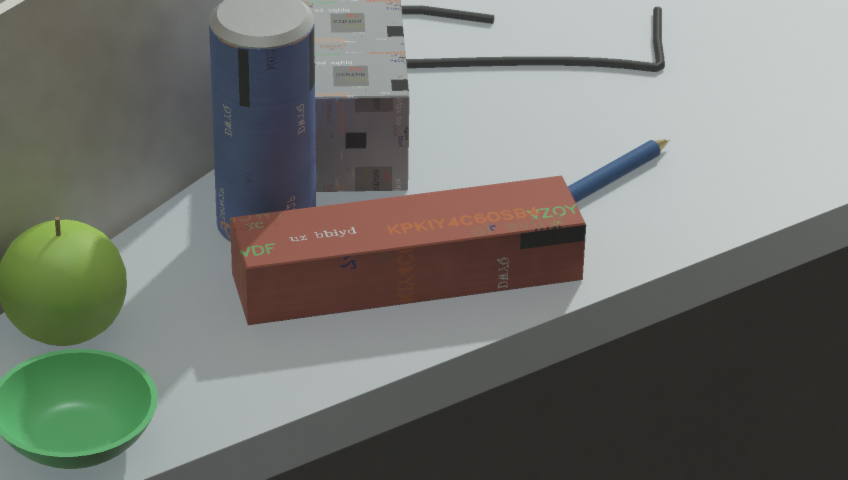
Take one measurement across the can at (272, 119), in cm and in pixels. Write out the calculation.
Physical size ≈ 5.2 cm
Edges: (213, 122), (314, 118)
Size in the image = √((314 - 213)² + (122 - 118)²) = 101 px
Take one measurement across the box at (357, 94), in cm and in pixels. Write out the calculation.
Physical size ≈ 5.0 cm
Edges: (315, 98), (408, 90)
Size in the image = √((408 - 315)² + (98 - 90)²) = 93 px
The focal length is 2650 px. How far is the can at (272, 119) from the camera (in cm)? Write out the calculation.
Distance = focal length × physical size / size in the image = 2650 × 5.2 / 101 = 136.4 cm
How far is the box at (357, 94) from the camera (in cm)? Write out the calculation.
Distance = focal length × physical size / size in the image = 2650 × 5.0 / 93 = 142.5 cm
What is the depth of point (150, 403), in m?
1.26
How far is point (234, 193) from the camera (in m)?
1.37
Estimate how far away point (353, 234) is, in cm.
134.6
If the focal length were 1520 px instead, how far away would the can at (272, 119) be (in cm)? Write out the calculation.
Distance = focal length × physical size / size in the image = 1520 × 5.2 / 101 = 78.3 cm
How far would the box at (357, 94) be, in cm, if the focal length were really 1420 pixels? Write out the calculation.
Distance = focal length × physical size / size in the image = 1420 × 5.0 / 93 = 76.3 cm
